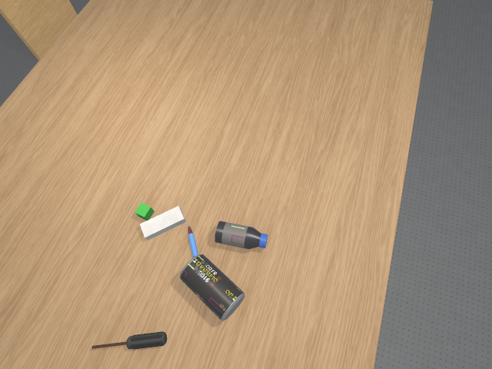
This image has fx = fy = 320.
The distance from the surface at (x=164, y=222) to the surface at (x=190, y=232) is 6.1 cm.
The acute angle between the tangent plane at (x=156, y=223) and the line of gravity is 90°.
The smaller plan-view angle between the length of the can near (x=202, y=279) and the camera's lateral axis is 42°.
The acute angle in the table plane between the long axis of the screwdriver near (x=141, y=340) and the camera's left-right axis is 6°.
